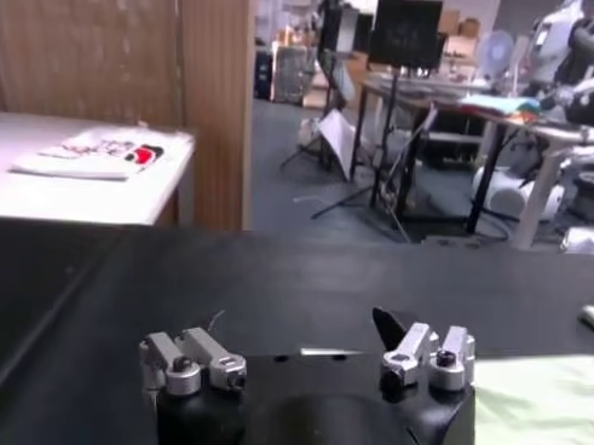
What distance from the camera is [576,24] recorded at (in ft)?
7.605

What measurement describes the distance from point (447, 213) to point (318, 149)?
1402 millimetres

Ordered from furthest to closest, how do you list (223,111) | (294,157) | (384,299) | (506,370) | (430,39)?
(294,157) → (430,39) → (223,111) → (384,299) → (506,370)

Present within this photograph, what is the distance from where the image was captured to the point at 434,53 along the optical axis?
1.970 meters

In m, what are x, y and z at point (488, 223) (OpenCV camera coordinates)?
(1.278, 0.004, 2.690)

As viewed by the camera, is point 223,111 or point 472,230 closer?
point 223,111

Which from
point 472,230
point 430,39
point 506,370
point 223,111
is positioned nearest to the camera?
point 506,370

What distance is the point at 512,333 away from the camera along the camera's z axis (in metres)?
0.405

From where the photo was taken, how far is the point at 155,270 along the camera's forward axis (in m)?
0.434

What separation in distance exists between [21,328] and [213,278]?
0.180 metres

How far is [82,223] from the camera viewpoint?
0.512 meters

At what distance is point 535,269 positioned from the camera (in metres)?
0.527

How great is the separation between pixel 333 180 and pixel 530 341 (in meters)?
2.792

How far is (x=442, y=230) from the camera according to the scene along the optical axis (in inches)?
98.69

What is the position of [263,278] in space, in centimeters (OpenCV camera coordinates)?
(-3.8, 6.2, 44.1)

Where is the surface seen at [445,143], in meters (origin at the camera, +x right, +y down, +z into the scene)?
(1.443, -0.769, 3.900)

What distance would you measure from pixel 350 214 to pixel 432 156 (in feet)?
5.943

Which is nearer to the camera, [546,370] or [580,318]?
[546,370]

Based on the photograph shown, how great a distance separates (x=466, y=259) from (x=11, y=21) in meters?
1.240

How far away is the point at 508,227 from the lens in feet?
8.734

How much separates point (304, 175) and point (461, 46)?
4.502 m

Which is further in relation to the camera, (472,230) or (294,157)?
(294,157)

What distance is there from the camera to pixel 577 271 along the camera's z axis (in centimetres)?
53.3
